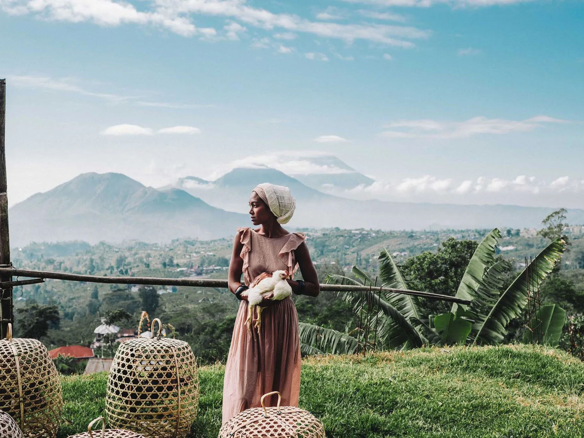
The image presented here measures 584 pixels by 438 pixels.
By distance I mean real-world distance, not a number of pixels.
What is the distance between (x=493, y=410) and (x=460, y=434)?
24.2 inches

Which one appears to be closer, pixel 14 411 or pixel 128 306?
pixel 14 411

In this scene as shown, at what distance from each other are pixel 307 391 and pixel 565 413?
2136 mm

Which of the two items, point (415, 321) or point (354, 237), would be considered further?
point (354, 237)

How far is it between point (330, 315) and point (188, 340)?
7.34 metres

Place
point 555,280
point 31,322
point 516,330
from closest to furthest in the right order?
point 516,330
point 555,280
point 31,322

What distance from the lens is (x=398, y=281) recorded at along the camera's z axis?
9034 millimetres

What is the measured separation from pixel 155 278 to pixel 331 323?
49.2 feet

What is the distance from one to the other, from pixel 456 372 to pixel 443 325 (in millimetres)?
2761

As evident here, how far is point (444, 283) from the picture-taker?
1846 centimetres

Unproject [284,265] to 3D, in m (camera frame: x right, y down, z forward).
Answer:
(-0.05, 0.30, 3.39)

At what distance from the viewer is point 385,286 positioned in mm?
9172

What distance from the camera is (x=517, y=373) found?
17.7 feet

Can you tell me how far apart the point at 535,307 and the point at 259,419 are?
6262mm

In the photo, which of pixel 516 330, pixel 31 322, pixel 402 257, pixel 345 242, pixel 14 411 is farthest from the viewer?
pixel 345 242

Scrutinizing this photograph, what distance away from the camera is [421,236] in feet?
245

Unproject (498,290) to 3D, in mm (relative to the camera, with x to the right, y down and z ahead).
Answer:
(3497, 1217, 8910)

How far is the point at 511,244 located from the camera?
51274mm

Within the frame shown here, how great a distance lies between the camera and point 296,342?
3446mm

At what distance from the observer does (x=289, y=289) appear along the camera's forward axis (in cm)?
322

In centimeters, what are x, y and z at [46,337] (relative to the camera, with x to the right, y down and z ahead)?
(-1342, 646, 2849)

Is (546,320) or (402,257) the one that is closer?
(546,320)

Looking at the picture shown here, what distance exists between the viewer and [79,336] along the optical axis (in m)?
32.9
